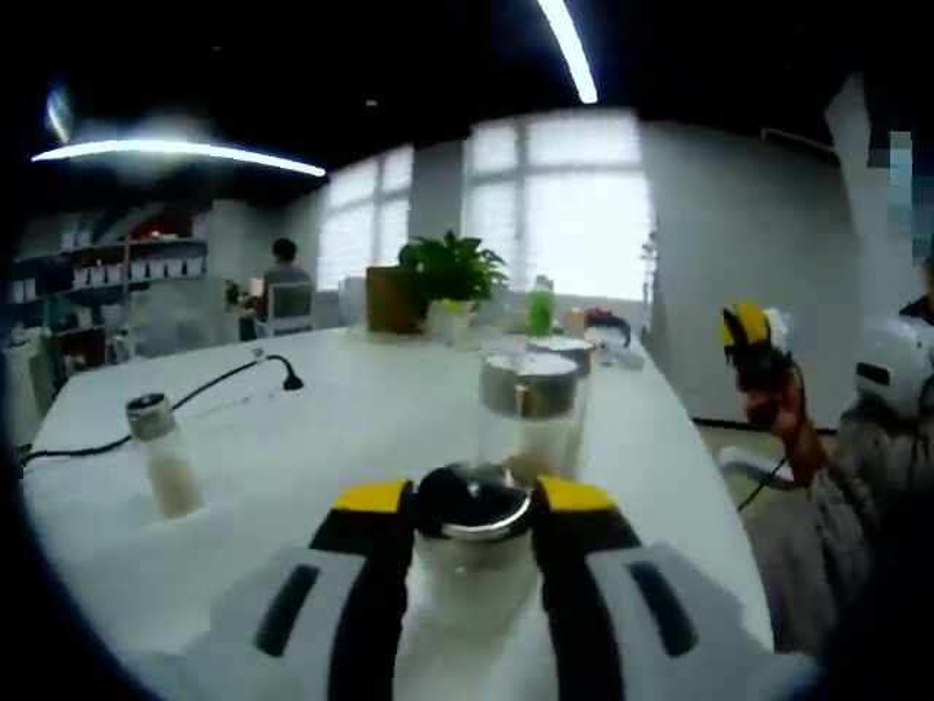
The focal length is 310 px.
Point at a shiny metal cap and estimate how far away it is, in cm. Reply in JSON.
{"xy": [530, 386], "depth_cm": 15.1}
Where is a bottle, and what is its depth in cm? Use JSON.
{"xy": [543, 292], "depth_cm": 80.8}
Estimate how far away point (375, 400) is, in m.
0.42
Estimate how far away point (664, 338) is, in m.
2.06
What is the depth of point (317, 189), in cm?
371.9
